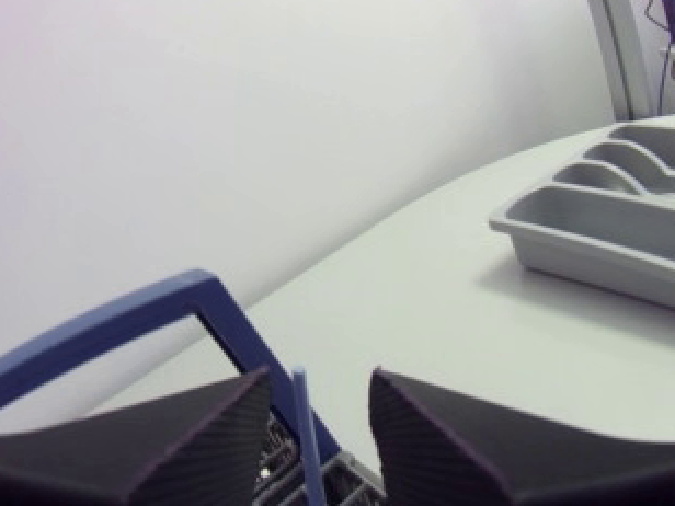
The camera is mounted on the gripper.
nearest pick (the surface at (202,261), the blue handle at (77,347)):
the blue handle at (77,347)
